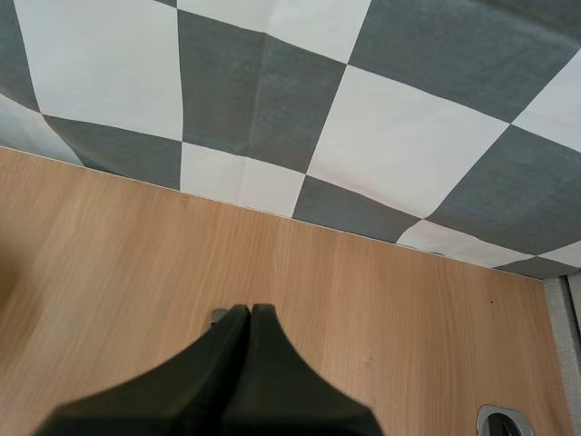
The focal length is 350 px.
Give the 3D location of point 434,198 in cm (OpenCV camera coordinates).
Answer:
(16.4, -2.7, 40.8)

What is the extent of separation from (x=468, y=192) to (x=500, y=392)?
0.270 meters

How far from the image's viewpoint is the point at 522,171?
0.346m

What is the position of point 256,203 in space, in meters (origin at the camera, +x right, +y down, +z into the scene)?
(-0.050, -0.025, 0.487)

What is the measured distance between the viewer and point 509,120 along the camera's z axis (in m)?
0.312

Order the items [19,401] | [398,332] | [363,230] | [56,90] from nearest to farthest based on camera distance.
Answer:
[19,401] < [56,90] < [398,332] < [363,230]

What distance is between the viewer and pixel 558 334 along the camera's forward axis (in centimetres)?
49.4

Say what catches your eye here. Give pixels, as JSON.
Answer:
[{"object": "car", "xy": [219, 315]}, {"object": "small metal fitting", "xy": [505, 423]}]

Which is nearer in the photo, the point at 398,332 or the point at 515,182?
the point at 515,182

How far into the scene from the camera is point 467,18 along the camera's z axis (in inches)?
10.32

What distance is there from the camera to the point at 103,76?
14.49 inches

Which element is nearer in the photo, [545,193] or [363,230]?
[545,193]

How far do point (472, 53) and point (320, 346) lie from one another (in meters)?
0.341

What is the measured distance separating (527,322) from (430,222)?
224 mm

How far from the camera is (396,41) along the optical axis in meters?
0.288

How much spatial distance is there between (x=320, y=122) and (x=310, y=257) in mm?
187

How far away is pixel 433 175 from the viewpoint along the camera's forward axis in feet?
1.256

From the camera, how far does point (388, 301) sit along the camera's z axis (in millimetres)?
471
